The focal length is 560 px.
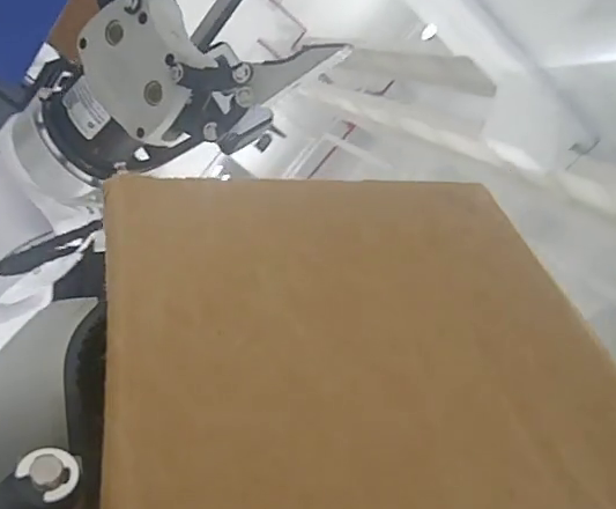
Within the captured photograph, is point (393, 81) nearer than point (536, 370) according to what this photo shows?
No

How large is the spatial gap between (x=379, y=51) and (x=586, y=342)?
7800 mm

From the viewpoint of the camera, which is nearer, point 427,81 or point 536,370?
point 536,370

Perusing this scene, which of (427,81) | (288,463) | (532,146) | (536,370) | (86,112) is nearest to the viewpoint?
(288,463)

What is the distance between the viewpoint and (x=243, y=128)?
1.027 ft

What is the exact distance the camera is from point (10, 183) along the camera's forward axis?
0.329m

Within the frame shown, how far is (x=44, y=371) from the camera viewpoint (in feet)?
0.300

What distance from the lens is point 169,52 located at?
0.984 feet

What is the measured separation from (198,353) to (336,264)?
0.035 m

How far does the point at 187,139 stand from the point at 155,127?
19 mm

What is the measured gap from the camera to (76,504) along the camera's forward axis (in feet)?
0.238

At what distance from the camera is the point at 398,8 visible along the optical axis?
7.159 meters

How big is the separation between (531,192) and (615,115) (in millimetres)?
971

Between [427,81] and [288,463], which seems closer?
[288,463]

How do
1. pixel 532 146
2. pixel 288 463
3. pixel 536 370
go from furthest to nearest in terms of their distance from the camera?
1. pixel 532 146
2. pixel 536 370
3. pixel 288 463

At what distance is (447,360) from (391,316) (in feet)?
0.038

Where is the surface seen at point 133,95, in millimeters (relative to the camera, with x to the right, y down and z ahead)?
(-92, -88, 305)

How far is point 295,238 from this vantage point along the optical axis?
0.114 m

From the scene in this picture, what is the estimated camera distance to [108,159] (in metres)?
0.320

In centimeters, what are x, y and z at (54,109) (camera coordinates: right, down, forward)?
(-14.3, -8.8, 31.4)

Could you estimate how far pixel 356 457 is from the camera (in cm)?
7.9

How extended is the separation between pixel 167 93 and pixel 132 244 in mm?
222

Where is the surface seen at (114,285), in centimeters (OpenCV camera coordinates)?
(-3.2, 0.5, 9.3)
